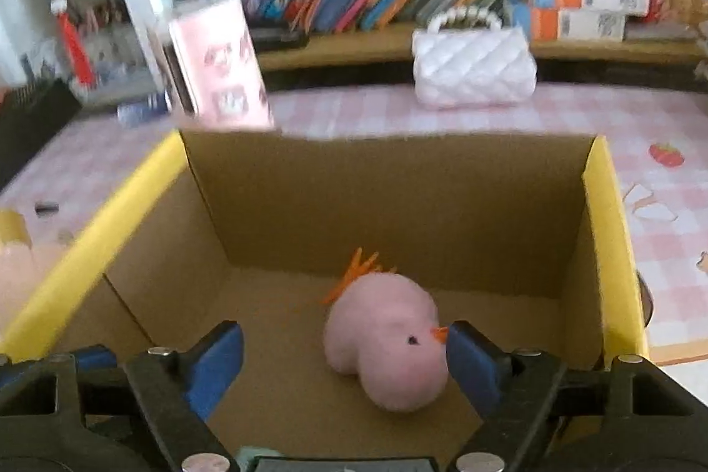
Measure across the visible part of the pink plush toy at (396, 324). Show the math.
Actual size: about 5.6 cm
Endpoints: (358, 377), (422, 289)
Size in the image = sqrt((422 - 358)^2 + (377 - 289)^2) = 109 px
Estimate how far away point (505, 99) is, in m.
0.44
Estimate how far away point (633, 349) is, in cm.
11.8
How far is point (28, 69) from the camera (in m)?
0.72
